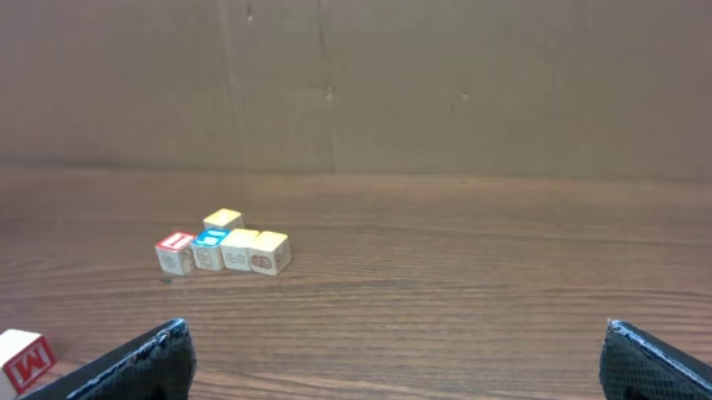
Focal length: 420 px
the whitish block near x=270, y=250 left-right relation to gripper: left
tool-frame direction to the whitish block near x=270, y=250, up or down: down
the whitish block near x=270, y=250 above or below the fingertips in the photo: above
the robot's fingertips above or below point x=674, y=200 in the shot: below
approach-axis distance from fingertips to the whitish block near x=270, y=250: 10.8 inches
